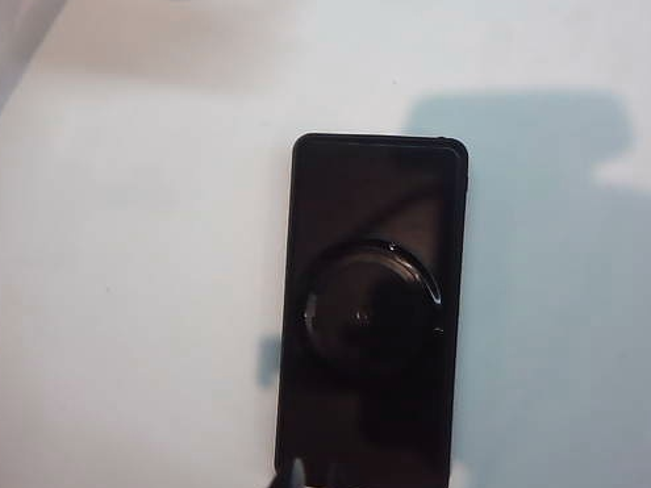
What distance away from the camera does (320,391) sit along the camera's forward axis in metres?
0.24

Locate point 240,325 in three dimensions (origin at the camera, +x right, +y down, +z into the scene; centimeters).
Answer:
(-3.7, 3.5, 26.1)

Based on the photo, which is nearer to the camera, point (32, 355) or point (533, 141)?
point (533, 141)

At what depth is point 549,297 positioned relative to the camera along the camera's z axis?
23.1cm

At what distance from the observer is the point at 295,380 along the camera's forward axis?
239 mm

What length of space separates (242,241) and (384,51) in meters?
0.10

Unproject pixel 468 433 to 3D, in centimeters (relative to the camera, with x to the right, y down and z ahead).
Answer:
(5.8, 7.7, 24.0)

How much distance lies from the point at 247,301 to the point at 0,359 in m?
0.12

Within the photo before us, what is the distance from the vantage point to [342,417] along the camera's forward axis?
0.23 m

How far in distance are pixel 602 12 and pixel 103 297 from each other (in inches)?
9.44

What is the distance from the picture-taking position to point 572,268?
229 millimetres

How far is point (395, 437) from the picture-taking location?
230 mm

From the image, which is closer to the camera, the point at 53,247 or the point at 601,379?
the point at 601,379

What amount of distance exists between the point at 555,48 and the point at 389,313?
0.12 meters

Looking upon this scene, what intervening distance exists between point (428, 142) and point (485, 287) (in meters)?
0.06

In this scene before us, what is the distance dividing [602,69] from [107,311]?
231 mm

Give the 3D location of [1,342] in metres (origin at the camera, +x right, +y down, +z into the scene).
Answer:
(-0.148, 0.045, 0.287)

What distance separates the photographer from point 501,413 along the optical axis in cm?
23.6

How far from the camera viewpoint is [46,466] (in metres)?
0.28

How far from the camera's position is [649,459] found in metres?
0.22
